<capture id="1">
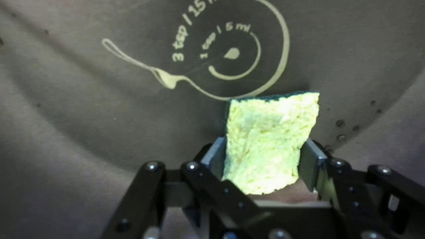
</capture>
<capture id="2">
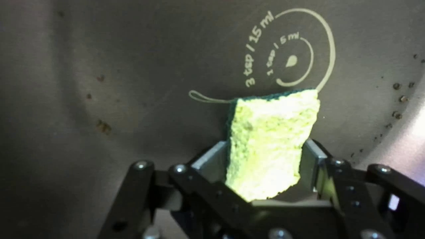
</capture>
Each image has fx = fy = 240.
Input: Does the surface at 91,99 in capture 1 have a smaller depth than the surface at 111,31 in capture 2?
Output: no
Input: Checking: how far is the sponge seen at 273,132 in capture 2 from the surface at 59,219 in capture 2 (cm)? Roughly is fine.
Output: 14
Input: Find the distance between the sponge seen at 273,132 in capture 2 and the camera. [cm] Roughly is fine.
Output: 14
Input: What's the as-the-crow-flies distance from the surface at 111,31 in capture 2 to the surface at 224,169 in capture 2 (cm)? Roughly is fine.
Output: 10
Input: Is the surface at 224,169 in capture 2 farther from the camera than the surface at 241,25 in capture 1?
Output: yes
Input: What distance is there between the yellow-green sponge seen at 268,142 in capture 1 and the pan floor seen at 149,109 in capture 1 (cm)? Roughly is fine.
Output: 7
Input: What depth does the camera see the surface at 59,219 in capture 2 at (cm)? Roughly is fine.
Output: 15
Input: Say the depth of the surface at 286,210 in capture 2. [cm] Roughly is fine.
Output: 9
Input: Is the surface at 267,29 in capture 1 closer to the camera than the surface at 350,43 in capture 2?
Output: yes
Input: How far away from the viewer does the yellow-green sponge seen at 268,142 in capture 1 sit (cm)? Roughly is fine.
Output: 14
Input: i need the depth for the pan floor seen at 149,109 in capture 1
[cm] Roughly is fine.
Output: 15
